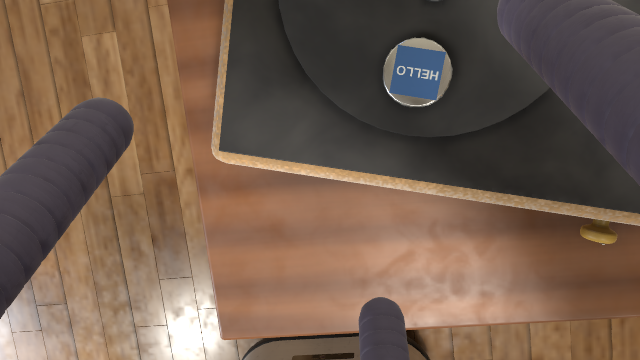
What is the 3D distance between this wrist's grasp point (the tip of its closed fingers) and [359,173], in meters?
0.180

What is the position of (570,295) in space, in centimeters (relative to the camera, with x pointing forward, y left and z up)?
(38.9, -21.3, -9.8)

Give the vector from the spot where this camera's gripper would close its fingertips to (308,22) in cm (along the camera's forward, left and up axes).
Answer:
(15.5, 1.2, 9.7)

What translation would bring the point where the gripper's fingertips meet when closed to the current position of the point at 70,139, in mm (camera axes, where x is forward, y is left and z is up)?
(-34, 62, 4)

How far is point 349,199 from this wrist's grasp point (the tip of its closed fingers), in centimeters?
26.0

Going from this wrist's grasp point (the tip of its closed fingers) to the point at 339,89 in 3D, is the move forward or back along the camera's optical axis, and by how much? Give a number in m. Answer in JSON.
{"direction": "forward", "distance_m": 0.159}

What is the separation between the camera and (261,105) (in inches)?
12.50

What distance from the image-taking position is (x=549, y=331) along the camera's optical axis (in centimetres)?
112.3

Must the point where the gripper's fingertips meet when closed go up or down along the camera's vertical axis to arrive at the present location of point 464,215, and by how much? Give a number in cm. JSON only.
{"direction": "down", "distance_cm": 3.5}

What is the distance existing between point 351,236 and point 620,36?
34.5 cm

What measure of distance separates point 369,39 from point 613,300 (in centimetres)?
30.3

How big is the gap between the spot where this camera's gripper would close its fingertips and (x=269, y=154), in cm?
18.6

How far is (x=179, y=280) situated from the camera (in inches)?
48.01

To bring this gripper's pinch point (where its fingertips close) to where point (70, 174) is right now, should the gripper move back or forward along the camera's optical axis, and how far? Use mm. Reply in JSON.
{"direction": "back", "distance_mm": 40}

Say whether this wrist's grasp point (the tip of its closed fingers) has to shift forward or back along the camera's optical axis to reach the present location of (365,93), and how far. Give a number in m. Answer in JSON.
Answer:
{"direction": "forward", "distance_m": 0.157}

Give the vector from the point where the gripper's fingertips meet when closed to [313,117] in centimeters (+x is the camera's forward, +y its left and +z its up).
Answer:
(17.4, 0.9, 3.8)

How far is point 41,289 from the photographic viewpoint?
4.177 feet

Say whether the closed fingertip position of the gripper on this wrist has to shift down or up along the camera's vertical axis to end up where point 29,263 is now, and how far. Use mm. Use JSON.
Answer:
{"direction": "down", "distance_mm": 21}

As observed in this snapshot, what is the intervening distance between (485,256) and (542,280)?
0.052 m

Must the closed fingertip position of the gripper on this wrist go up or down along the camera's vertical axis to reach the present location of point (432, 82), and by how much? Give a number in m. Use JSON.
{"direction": "up", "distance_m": 0.056}
